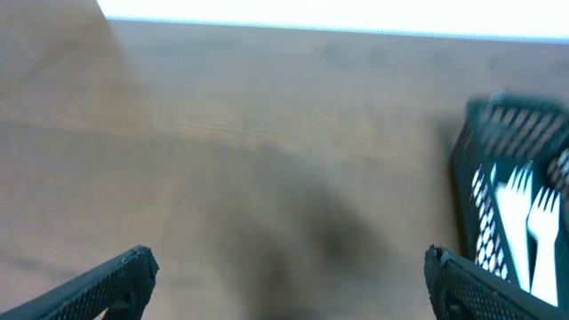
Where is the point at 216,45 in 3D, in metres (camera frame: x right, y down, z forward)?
(-0.137, -0.223, 0.559)

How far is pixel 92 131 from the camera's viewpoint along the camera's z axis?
422mm

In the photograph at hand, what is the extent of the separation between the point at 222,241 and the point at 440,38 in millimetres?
542

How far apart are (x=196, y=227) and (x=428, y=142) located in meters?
0.32

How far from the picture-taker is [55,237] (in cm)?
31.8

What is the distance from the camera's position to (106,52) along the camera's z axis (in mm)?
559

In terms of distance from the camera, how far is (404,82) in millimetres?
470

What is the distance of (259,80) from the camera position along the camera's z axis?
1.591 feet

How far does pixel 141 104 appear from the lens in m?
0.46

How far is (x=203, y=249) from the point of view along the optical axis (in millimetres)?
305

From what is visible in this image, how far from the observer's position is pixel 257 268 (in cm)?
29.1

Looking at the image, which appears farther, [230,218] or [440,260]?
[230,218]

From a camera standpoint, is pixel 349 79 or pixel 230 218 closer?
pixel 230 218

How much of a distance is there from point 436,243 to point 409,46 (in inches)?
15.25

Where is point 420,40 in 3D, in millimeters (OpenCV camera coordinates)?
(255, -230, 548)

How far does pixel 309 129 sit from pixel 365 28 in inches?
12.16

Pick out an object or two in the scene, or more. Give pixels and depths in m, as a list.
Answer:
- black basket (498, 143): 0.343 m

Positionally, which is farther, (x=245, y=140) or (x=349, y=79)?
(x=349, y=79)
